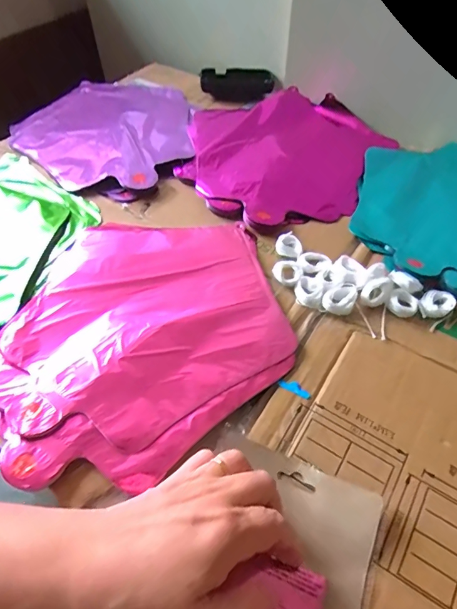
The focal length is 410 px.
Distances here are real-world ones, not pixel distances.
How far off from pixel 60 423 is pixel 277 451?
0.16 metres

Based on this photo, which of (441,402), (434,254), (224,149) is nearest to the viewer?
(441,402)

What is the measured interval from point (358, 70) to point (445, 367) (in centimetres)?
44.2

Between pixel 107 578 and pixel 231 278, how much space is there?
25.6 centimetres

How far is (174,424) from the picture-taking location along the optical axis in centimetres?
30.7

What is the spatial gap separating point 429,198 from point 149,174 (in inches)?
12.93

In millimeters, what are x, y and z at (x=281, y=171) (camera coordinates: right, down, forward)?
(65, -163, 510)

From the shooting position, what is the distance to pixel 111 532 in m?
0.21

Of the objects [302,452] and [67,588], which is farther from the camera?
[302,452]

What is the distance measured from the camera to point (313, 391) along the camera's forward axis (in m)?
0.33

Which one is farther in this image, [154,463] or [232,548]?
[154,463]

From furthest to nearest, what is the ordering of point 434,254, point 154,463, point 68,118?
point 68,118, point 434,254, point 154,463

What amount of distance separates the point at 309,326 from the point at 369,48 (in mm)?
423

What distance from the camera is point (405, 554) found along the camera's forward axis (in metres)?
0.26

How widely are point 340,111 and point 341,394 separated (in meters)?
0.47

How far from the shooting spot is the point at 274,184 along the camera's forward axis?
0.49 meters

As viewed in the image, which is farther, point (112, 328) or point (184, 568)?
point (112, 328)

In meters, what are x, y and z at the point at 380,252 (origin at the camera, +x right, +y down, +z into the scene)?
(0.157, -0.054, 0.428)

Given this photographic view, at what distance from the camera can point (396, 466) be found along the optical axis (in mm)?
295

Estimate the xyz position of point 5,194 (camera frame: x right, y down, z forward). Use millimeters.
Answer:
(-255, -127, 476)

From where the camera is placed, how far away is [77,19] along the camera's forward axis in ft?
3.44

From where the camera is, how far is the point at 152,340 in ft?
1.13

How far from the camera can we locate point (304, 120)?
58.7 cm
